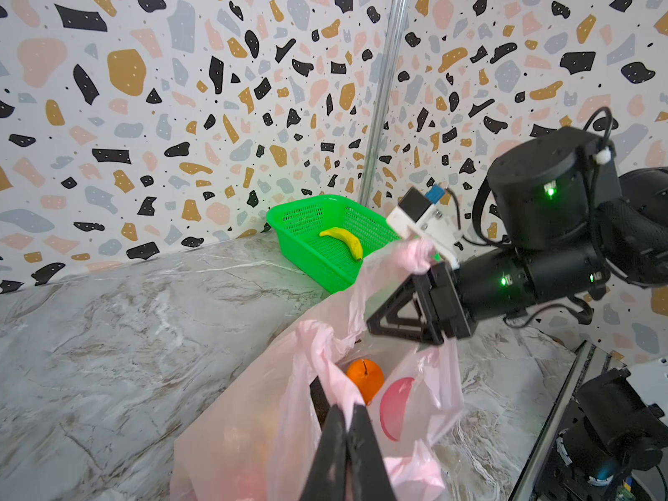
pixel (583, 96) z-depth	53.9 centimeters
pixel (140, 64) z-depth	52.1 centimeters
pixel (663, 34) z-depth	45.1 centimeters
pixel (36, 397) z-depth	38.3 centimeters
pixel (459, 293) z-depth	24.8 centimeters
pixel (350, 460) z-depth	7.1 centimeters
